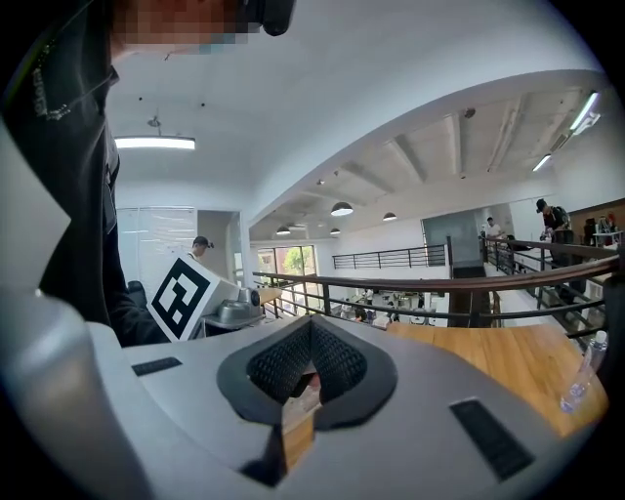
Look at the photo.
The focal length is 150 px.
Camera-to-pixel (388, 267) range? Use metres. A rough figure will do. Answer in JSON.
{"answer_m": 6.3}

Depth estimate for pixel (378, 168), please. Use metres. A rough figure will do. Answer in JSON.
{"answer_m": 4.0}

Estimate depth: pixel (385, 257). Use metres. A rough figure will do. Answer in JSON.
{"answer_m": 6.4}

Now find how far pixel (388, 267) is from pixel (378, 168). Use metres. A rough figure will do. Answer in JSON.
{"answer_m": 4.2}

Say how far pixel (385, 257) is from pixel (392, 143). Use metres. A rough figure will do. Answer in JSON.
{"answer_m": 4.8}

